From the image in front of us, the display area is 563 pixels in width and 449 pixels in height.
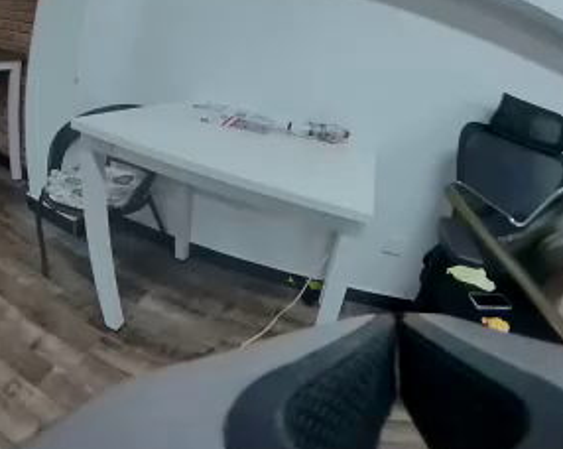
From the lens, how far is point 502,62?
0.800 metres

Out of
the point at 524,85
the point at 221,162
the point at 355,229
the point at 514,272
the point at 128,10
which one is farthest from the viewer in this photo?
the point at 128,10

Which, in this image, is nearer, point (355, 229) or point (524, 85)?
point (355, 229)

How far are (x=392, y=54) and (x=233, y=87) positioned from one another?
0.656 meters

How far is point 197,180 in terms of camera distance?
70.3 cm

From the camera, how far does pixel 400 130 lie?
1048 mm

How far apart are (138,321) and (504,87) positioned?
5.666 feet

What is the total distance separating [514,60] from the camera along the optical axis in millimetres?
779

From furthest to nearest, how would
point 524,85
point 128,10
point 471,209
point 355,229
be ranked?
point 128,10 > point 524,85 > point 355,229 > point 471,209

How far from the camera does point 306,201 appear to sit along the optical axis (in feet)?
2.077

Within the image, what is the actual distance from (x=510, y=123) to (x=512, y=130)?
33mm

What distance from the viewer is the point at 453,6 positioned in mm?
775

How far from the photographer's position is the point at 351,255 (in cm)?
70.9

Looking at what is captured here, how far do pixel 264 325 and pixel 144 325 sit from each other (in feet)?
1.565

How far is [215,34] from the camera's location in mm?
1099

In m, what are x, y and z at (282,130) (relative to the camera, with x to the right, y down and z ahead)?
(-0.007, -0.332, 1.056)

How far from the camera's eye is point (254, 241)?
147.2 cm

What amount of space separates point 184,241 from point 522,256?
1.531m

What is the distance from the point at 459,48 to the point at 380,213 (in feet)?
2.505

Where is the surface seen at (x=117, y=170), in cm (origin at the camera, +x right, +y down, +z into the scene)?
(-74.9, -21.4, 135.4)

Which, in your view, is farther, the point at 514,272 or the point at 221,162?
the point at 221,162

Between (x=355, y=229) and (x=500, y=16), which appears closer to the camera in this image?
(x=355, y=229)

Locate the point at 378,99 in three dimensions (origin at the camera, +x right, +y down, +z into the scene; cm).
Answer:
(35.2, -47.6, 102.1)
